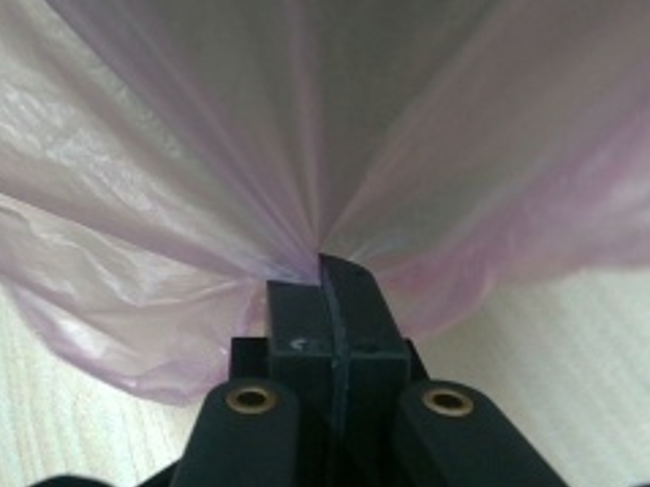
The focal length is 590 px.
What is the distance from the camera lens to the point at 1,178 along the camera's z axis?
0.594 feet

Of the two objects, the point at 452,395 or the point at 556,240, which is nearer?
the point at 452,395

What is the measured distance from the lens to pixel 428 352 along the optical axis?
17.8 cm

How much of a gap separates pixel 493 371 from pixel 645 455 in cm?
4.3

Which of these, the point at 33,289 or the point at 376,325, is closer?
the point at 376,325

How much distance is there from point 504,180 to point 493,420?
0.418 ft

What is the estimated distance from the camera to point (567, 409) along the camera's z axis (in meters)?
0.172

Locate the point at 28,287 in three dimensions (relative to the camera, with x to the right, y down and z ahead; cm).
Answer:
(-9.4, 1.4, 17.8)

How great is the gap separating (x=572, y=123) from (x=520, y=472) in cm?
15.2

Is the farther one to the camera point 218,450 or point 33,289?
point 33,289

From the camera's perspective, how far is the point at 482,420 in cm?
6.9

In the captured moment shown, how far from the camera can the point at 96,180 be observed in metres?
0.176

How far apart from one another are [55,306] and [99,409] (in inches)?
1.39

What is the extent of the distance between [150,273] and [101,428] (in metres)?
0.048

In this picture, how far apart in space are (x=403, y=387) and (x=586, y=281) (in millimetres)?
128

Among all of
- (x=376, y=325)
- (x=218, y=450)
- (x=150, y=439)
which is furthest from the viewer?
(x=150, y=439)

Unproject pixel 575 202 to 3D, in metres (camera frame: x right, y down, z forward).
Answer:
(0.077, -0.012, 0.193)

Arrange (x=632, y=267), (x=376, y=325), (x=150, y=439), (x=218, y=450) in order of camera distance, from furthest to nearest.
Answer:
(x=632, y=267) > (x=150, y=439) > (x=376, y=325) > (x=218, y=450)

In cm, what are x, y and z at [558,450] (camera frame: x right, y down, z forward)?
(6.3, 5.6, 16.8)

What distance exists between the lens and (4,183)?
18.1 cm

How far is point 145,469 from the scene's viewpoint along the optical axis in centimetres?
16.1

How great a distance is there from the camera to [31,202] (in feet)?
0.592

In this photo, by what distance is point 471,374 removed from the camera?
0.175 metres
